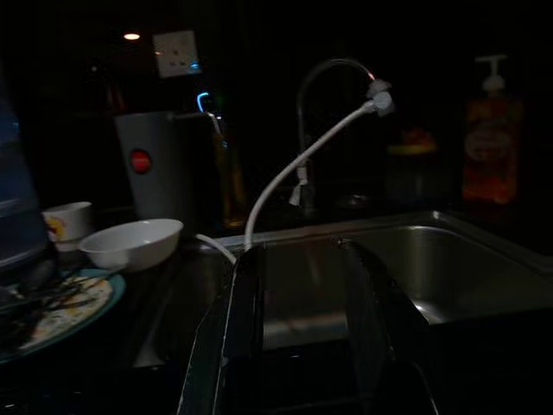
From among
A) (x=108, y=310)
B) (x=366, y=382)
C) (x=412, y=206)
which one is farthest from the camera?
(x=412, y=206)

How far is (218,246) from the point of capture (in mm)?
678

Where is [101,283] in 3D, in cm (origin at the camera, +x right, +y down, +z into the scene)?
(-23.6, 11.2, 46.5)

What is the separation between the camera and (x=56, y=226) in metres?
0.67

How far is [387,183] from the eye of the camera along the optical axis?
2.573ft

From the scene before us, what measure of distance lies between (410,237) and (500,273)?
186 mm

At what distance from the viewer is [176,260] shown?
0.62 meters

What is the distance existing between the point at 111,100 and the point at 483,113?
2.429ft

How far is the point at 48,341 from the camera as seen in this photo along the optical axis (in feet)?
1.10

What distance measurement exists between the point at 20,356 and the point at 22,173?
0.52 meters

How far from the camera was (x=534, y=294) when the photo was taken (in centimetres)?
46.2

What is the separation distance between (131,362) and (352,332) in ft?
1.14

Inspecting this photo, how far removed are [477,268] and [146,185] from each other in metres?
0.59

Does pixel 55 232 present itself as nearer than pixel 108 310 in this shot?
No

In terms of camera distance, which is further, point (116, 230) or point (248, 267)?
point (116, 230)

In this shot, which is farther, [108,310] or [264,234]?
[264,234]

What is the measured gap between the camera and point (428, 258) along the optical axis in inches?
26.47

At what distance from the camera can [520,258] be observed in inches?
19.63

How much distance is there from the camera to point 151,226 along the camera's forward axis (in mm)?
626

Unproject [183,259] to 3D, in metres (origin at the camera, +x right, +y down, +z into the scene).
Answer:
(-0.174, 0.111, 0.644)

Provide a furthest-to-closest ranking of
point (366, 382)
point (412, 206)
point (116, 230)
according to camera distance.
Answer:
point (412, 206), point (116, 230), point (366, 382)

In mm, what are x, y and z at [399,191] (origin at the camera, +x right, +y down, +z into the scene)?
(264, -17, 761)
